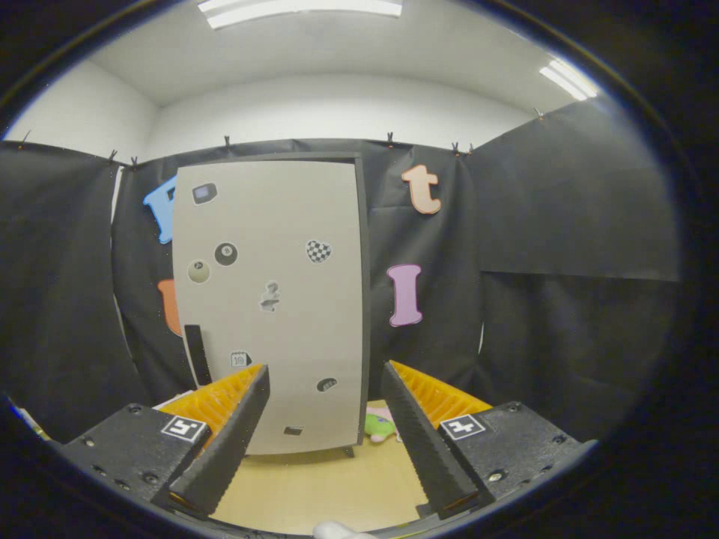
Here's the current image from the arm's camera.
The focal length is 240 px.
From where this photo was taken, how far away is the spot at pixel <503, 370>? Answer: About 35.7 in from the camera.
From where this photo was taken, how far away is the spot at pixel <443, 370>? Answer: About 44.8 in from the camera.
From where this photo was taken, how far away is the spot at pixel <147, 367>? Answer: About 28.8 in from the camera.
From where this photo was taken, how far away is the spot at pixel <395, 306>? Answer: About 42.2 in from the camera.
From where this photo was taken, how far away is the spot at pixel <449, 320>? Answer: About 44.1 in from the camera.
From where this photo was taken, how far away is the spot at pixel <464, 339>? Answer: About 44.7 in from the camera.
